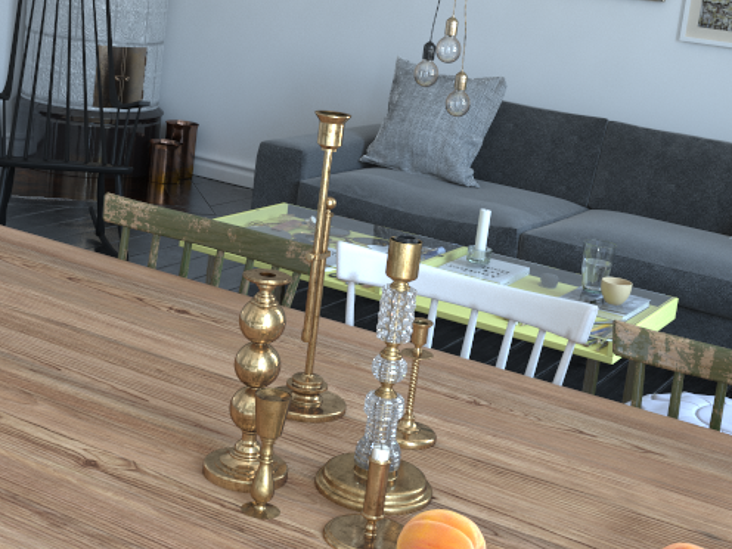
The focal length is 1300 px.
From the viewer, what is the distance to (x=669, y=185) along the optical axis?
5.20 metres

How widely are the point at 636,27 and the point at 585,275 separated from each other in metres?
2.12

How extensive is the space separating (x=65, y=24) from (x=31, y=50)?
0.88 ft

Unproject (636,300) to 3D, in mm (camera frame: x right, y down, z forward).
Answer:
(2499, 228, 12134)

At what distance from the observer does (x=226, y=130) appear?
22.0ft

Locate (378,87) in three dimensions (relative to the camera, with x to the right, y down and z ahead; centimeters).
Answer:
(6, -90, 624)

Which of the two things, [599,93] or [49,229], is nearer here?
[49,229]

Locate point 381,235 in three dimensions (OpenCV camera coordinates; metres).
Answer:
(0.15, -0.39, 12.62)

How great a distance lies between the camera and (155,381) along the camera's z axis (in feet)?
5.96

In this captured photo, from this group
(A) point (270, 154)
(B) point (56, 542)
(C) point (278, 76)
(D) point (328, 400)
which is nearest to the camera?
(B) point (56, 542)

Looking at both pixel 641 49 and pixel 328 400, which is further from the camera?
pixel 641 49

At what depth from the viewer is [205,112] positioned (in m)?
6.75

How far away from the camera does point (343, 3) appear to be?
6256 mm

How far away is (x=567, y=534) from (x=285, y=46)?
5.18m

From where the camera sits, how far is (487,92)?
5434 mm

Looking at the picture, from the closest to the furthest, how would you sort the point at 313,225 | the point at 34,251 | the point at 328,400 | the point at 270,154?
the point at 328,400, the point at 34,251, the point at 270,154, the point at 313,225

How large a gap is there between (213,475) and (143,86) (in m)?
5.63

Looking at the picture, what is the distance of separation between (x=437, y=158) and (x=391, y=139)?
0.74 feet

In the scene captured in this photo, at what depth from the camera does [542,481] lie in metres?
1.65

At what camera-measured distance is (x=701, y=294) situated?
4.45m

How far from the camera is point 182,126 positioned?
6601mm

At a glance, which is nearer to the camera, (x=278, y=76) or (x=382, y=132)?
(x=382, y=132)

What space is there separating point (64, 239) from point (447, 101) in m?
2.09
